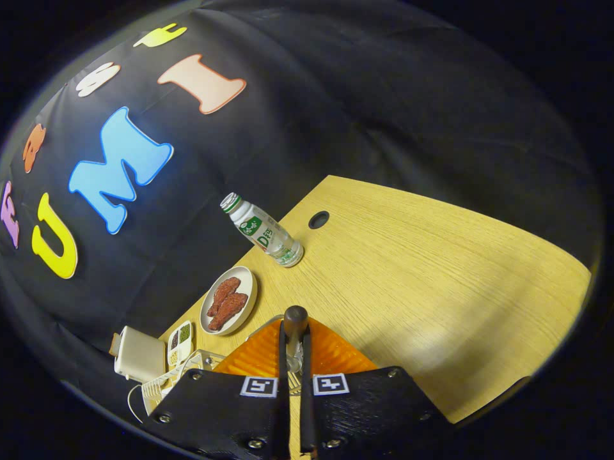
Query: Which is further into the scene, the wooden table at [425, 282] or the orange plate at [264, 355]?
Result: wooden table
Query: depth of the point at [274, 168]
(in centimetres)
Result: 58.3
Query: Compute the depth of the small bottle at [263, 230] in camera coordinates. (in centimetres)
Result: 36.0
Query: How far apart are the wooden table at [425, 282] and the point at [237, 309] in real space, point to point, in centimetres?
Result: 36.1
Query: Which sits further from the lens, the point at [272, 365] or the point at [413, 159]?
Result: point at [413, 159]
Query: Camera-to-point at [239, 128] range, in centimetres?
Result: 50.5
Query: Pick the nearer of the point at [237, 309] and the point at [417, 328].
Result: point at [417, 328]
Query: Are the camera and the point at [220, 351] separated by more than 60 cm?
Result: no
